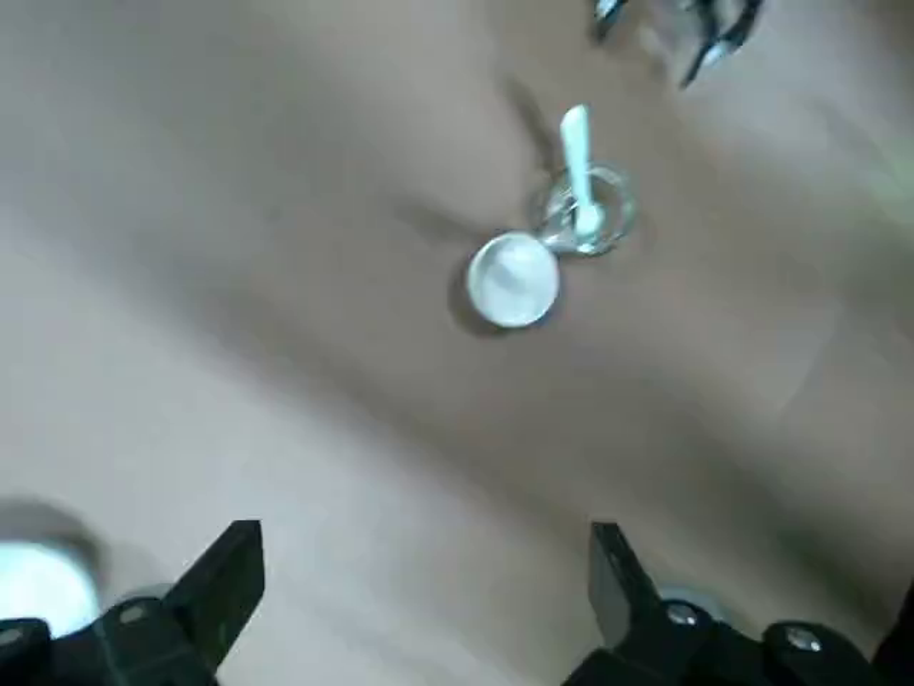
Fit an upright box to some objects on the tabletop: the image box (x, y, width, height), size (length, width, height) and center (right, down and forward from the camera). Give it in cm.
white round object: [467, 232, 93, 97], [8.7, 8.3, 1.6], [5.1, -5.7, 51.7] cm

